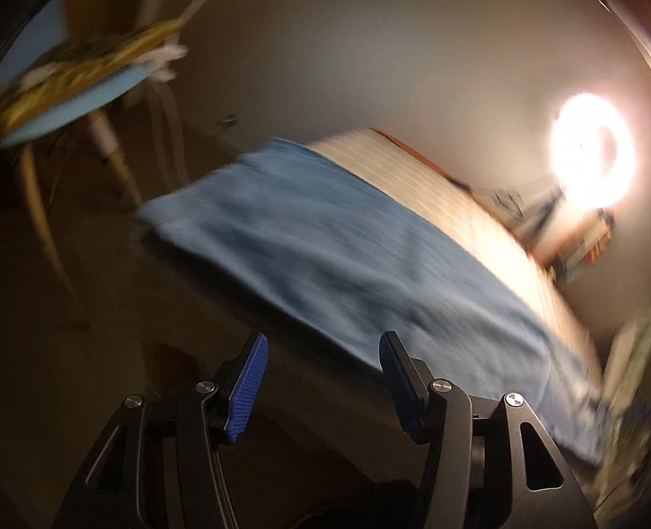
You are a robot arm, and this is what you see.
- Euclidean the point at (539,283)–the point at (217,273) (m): 0.64
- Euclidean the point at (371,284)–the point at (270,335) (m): 0.09
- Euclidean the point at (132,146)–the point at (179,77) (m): 0.37
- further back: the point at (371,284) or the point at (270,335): point at (371,284)
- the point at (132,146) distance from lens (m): 0.68
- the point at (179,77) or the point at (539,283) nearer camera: point at (539,283)
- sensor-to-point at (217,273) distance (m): 0.17
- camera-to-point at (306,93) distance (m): 0.64
